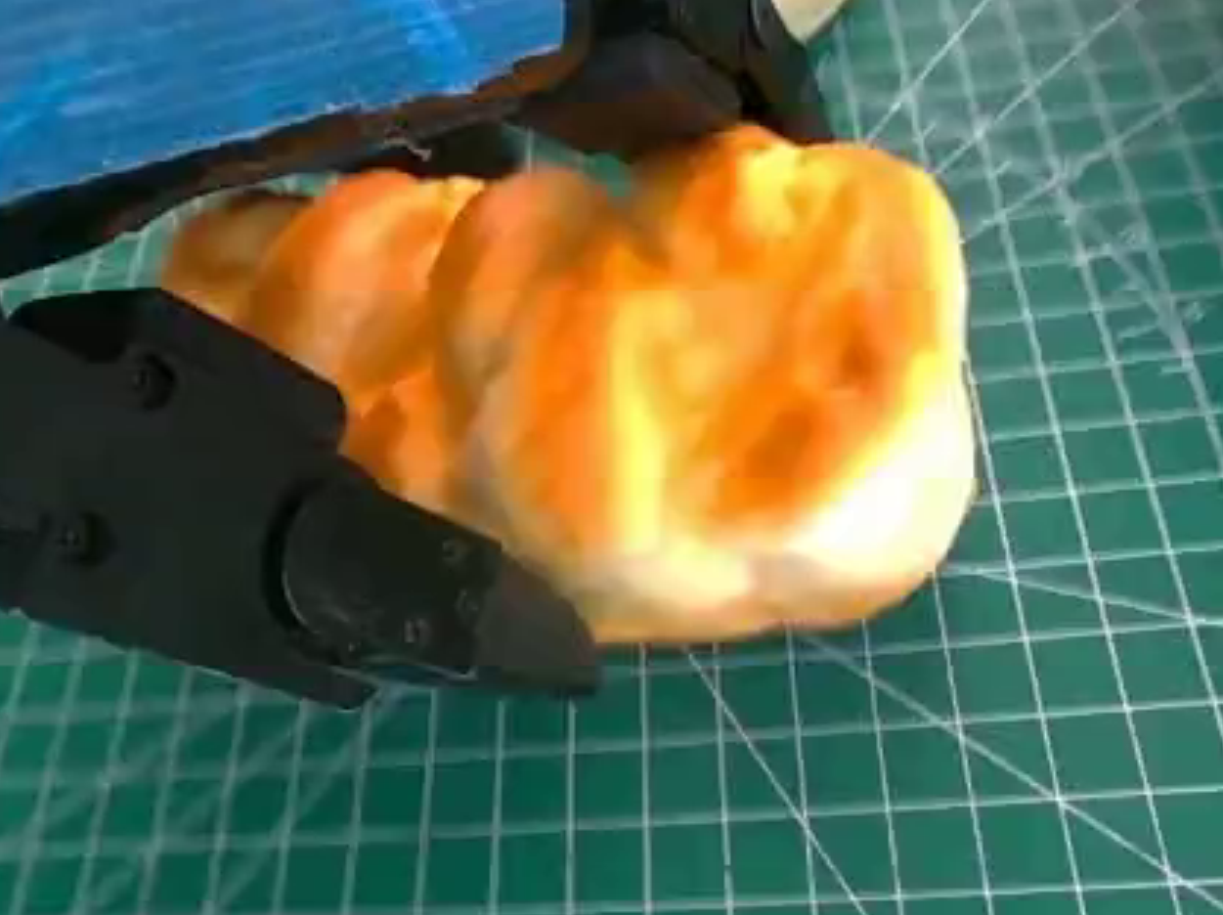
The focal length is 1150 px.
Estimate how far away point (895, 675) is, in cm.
14.5
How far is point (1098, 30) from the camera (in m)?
0.196
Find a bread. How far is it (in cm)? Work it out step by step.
Pixel: (684, 385)
Endpoints: (586, 178), (641, 641)
Size in the image = √((641 − 586)² + (641 − 178)²) = 466 px
Actual size ≈ 4.7 cm
Depth = focal length × actual size / size in the image = 1150 × 4.7 / 466 = 11.6 cm
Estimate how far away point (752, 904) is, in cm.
13.4
